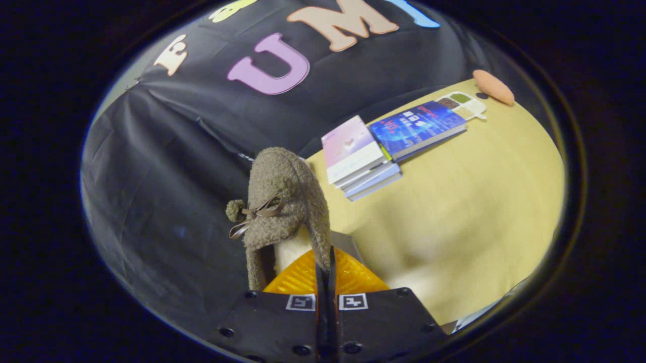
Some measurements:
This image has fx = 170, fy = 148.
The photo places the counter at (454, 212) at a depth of 286 millimetres.
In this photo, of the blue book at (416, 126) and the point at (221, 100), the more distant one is the point at (221, 100).
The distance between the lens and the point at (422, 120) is 392 millimetres.
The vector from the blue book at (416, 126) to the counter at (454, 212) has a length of 285 millimetres.
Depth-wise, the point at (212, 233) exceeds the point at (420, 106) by 94 millimetres.
